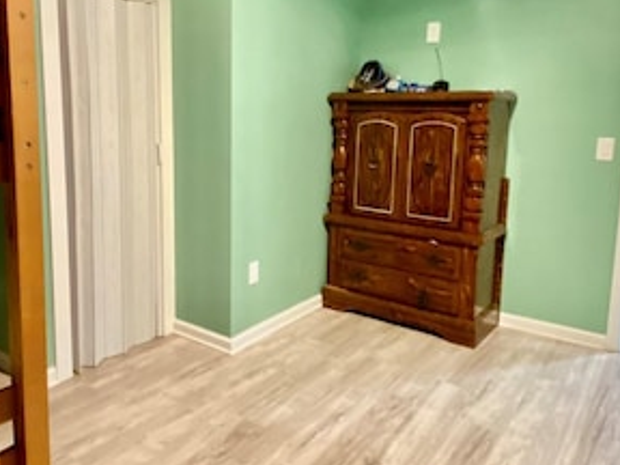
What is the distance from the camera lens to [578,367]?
9.62 ft

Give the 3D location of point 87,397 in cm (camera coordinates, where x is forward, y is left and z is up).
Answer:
(234, 98, -70)

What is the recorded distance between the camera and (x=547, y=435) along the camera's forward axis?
2.32 m

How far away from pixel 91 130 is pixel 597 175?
2.57 metres

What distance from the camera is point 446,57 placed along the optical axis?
3287 mm

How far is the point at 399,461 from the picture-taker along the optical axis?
2.09m

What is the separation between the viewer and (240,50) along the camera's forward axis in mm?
2577

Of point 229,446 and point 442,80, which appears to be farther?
point 442,80

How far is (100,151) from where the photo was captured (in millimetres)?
2447

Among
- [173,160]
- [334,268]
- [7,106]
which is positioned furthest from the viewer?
[334,268]

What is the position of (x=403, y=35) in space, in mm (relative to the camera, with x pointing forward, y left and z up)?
(3380, -553, 1237)

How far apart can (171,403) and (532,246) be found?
2.14 meters

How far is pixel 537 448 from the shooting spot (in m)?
2.24

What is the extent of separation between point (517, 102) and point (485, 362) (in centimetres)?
142

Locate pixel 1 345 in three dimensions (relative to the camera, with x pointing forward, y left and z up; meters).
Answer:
(2.49, 1.48, -0.53)

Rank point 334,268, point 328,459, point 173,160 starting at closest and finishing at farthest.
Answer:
point 328,459, point 173,160, point 334,268

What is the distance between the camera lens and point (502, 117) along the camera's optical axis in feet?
10.1

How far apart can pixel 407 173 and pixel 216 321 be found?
1319 millimetres

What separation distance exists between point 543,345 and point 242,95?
81.8 inches

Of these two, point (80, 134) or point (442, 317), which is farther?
point (442, 317)

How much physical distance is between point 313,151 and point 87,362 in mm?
1692

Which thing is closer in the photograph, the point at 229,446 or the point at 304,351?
the point at 229,446

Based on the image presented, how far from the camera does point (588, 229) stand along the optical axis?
10.2 feet
